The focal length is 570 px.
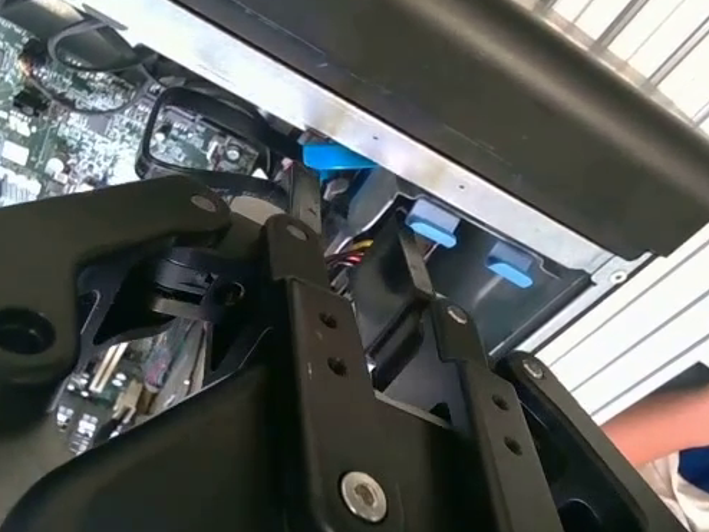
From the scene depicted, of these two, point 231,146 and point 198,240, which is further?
point 231,146

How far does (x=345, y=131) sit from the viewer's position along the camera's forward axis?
0.476 feet

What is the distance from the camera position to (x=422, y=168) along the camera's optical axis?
6.01 inches

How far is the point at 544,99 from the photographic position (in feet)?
0.47

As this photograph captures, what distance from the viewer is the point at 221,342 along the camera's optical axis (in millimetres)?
114

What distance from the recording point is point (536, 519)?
81mm

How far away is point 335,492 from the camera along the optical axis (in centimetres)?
6.6

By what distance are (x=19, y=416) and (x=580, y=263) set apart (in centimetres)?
15.5

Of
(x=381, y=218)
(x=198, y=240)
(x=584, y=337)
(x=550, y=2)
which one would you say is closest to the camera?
(x=198, y=240)

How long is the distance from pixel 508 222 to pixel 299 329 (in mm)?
95

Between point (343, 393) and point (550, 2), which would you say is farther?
point (550, 2)

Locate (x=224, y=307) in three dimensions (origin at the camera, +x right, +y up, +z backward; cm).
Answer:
(-2.6, -0.8, -11.3)

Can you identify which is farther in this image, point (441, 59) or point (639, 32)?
point (639, 32)

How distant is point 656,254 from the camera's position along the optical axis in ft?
0.56

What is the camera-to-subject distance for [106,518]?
5.8 cm

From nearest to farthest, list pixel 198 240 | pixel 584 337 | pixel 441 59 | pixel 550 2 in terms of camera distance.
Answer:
pixel 198 240
pixel 441 59
pixel 550 2
pixel 584 337

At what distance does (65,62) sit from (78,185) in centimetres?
7.8

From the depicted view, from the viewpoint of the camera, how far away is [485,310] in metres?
0.24

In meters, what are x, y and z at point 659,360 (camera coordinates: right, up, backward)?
(0.241, -0.075, -0.463)

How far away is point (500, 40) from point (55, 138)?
269 millimetres

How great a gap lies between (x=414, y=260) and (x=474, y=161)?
3.1 cm

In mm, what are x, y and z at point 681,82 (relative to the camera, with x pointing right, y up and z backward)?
(177, 100, -310)

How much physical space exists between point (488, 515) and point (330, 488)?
2.6cm
